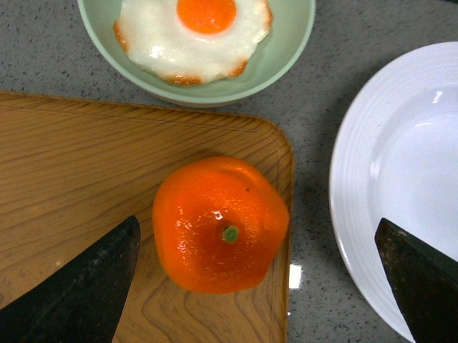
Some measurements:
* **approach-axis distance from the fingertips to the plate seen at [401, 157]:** 12 cm
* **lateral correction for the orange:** left
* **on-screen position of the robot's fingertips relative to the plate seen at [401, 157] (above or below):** below
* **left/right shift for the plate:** right by 12 cm
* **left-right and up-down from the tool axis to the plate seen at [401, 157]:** right by 12 cm, then down by 3 cm
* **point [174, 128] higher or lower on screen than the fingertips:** higher
